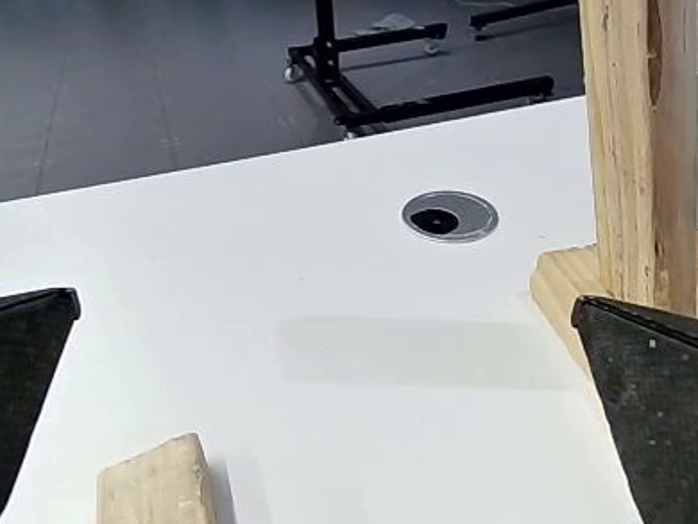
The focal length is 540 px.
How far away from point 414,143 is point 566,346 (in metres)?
0.23

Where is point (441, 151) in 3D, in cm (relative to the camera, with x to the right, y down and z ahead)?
(7.3, -8.8, 42.9)

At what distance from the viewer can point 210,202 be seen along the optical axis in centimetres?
39.0

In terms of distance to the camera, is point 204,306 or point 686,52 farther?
point 204,306

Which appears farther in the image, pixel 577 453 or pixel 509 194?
pixel 509 194

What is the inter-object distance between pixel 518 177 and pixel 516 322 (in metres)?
0.15

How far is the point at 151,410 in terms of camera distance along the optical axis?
0.25 metres

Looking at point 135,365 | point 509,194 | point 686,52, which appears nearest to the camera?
point 686,52

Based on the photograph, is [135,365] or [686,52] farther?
[135,365]

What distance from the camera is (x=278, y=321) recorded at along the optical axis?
0.29 m

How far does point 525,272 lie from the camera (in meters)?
0.31

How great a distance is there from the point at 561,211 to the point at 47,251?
338 mm

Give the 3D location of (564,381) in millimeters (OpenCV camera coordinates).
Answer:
(98, 55, 249)

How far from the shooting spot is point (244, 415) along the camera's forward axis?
0.24m

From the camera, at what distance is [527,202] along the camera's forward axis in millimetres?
365

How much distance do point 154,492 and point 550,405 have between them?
0.546 feet

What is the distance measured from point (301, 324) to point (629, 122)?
17.7 cm

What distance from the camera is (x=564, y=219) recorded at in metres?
0.35

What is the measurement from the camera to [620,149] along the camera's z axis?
20.3 cm

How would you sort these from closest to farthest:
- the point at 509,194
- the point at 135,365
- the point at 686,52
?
the point at 686,52
the point at 135,365
the point at 509,194

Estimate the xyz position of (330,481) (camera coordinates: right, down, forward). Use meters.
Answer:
(-0.008, 0.088, 0.216)

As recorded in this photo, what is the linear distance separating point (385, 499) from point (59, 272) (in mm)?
248

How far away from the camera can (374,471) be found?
0.717 ft
